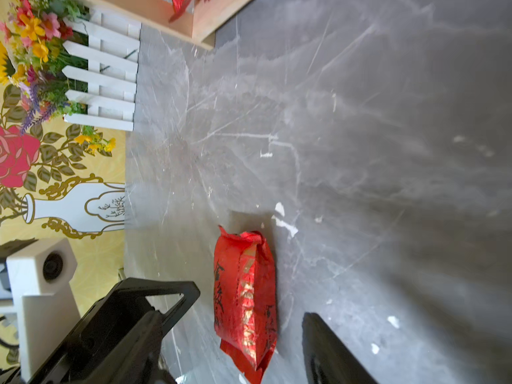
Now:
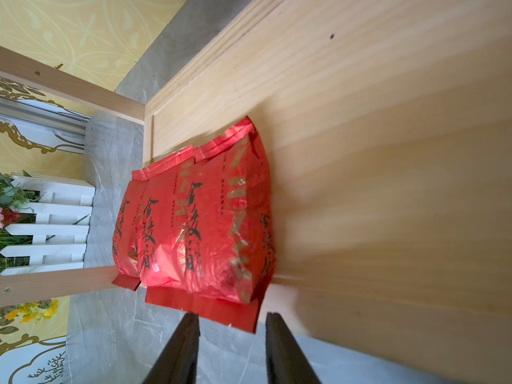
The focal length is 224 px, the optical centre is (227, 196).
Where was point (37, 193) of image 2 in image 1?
[87, 9]
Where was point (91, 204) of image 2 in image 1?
[139, 37]
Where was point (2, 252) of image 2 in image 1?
[64, 71]
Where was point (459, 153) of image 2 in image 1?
out of view
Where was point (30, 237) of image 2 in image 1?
[85, 62]
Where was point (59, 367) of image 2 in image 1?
[121, 207]
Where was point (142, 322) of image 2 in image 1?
[197, 104]
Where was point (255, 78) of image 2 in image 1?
out of view
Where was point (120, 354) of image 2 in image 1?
[174, 152]
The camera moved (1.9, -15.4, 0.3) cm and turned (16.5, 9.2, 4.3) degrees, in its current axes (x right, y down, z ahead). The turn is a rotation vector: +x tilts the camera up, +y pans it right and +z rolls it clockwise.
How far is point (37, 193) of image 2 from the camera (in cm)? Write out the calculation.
In image 1: (87, 9)
Lens distortion: small, but non-square pixels can throw off triangulation
Estimated depth ~ 39.3 cm
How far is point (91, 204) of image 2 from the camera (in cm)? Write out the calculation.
In image 1: (139, 37)
Lens distortion: small, but non-square pixels can throw off triangulation
Estimated depth ~ 45.6 cm
